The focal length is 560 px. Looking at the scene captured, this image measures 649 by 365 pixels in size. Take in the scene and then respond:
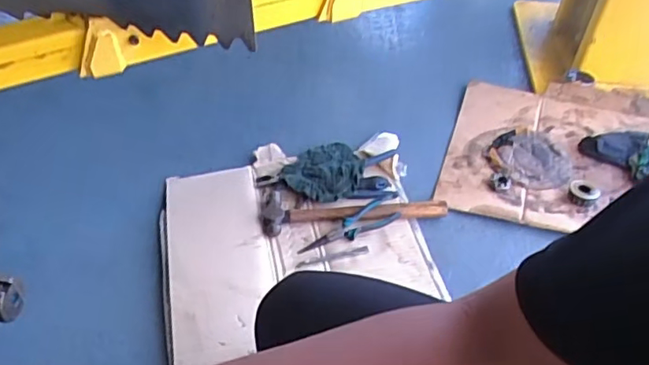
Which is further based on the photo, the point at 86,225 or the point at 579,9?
the point at 579,9

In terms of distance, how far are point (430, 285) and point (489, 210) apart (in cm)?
22.8

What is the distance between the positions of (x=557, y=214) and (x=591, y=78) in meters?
0.52

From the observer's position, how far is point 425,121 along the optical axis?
1.93m

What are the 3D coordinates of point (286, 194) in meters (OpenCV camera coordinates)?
(-0.071, 0.023, 1.057)

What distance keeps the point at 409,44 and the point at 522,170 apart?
2.154 feet

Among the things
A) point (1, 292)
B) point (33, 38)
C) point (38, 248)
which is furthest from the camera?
point (38, 248)

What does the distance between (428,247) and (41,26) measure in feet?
2.30

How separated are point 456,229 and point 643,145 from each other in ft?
1.70

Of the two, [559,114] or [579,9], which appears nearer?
[559,114]

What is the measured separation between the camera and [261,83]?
5.160ft

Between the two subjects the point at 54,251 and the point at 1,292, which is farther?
the point at 54,251

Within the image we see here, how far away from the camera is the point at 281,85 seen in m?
1.60

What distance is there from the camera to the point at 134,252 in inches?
48.03

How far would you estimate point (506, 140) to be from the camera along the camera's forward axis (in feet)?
4.06

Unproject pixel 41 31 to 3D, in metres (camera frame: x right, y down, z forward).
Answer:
(-0.383, -0.203, 0.786)

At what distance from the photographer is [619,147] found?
1.23 meters

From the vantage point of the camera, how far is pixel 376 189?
42.96 inches

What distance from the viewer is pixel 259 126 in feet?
5.58

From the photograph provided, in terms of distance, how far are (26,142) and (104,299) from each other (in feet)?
1.77

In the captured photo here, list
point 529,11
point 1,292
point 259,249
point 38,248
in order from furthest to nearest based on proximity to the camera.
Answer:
point 529,11 > point 38,248 > point 259,249 > point 1,292

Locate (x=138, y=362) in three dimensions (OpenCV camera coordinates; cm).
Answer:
(-36.6, 35.4, 109.8)

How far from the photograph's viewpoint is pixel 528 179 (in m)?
1.16
